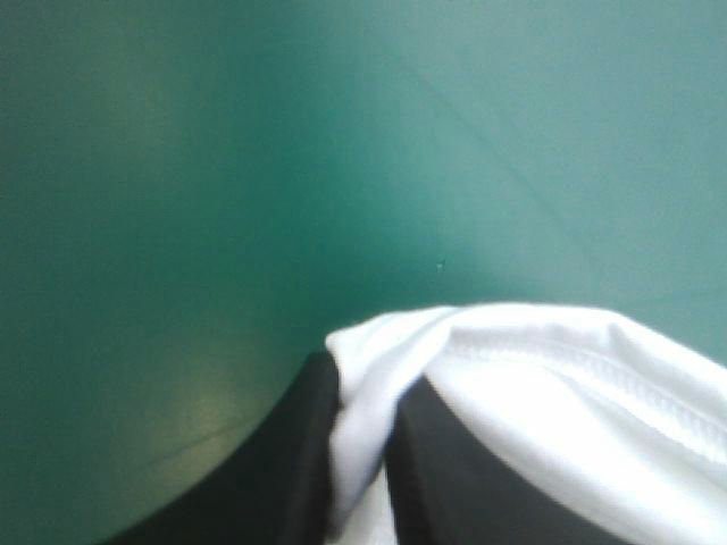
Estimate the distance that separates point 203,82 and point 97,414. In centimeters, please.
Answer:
roughly 11.3 centimetres
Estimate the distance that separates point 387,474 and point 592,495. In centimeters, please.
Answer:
roughly 6.9 centimetres
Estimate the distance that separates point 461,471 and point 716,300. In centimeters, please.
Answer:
roughly 12.4 centimetres
